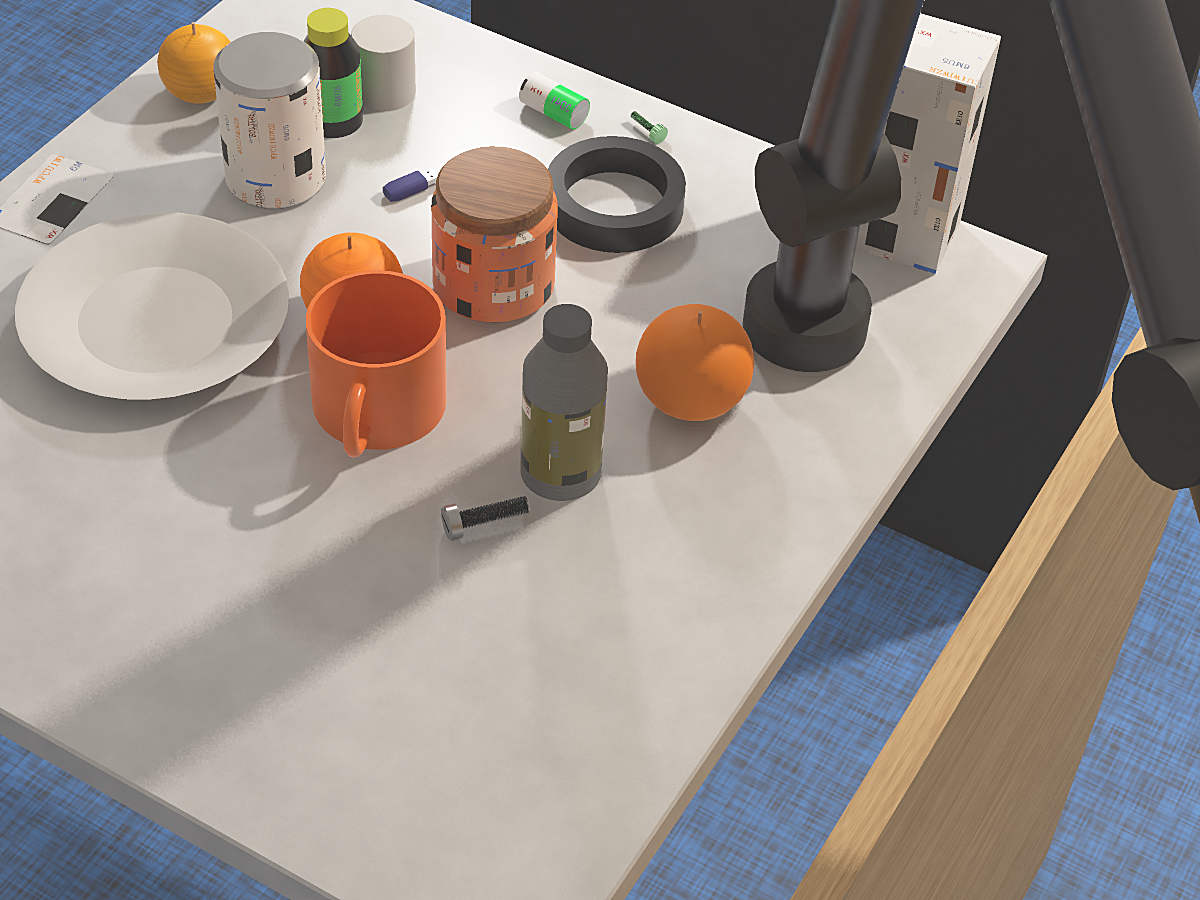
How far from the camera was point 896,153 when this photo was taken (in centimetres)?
152.1

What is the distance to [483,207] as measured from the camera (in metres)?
1.466

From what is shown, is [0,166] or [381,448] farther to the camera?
[0,166]

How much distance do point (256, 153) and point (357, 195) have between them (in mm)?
90

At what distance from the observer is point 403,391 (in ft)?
4.627

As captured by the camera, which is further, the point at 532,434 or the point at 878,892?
the point at 532,434

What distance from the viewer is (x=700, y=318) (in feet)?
4.688

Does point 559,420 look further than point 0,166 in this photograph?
No

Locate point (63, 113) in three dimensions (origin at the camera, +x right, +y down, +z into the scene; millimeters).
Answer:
(-680, -427, 2768)

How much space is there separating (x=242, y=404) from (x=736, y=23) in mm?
757

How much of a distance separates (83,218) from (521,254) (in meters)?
0.340

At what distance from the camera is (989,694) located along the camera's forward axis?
3.813 ft

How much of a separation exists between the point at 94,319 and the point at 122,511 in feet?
0.576

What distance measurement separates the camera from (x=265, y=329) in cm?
149.3

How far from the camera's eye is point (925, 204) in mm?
1542

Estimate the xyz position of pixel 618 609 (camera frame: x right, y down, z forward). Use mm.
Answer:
(12, 100, 1363)

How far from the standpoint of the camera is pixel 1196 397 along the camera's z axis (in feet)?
3.142

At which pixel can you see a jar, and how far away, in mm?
(494, 234), 1466 mm

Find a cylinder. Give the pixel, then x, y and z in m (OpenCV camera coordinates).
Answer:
(386, 61), at (-0.161, -0.293, 1.647)
